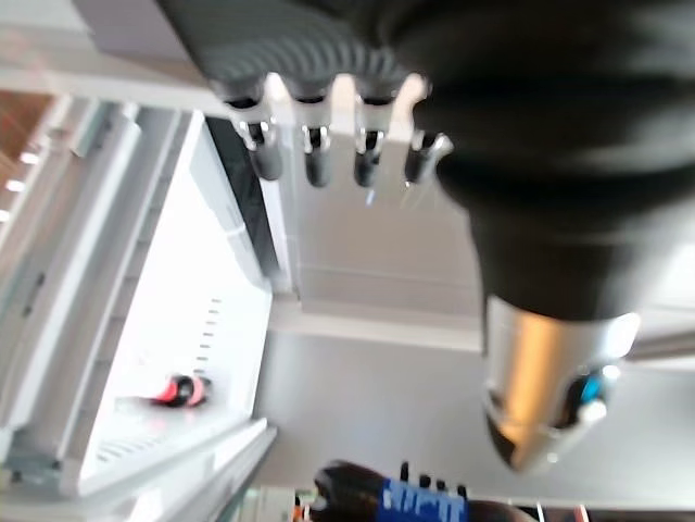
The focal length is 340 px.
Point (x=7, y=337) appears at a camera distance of 245 millimeters.
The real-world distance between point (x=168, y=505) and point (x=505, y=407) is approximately 247 millimeters.
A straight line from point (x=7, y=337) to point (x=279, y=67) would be 300 millimeters long.
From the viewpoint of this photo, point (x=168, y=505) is 234 millimeters away.
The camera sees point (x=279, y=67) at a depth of 81 millimeters.
